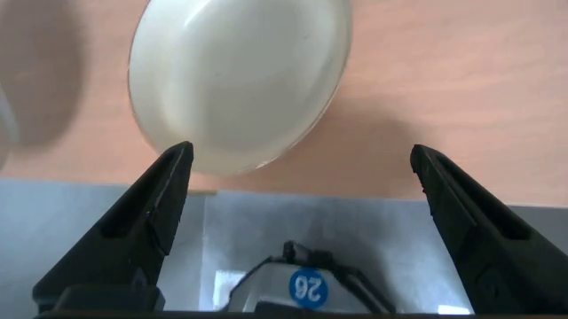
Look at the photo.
> depth of the small bowl at (240,75)
about 21.2 centimetres
> Quick one: the surface at (313,155) or the surface at (166,129), which is farther out from the camera?
the surface at (166,129)
> Estimate depth: the surface at (196,54).
about 22.7 centimetres
> Can you tell how far the surface at (272,225) is from the camera?
about 106.7 centimetres
> What is the depth separation between the surface at (248,120) and the surface at (362,297), the farther of the two?
about 50.9 centimetres
> How far does the camera sit from the surface at (74,123)?
about 26.6 centimetres
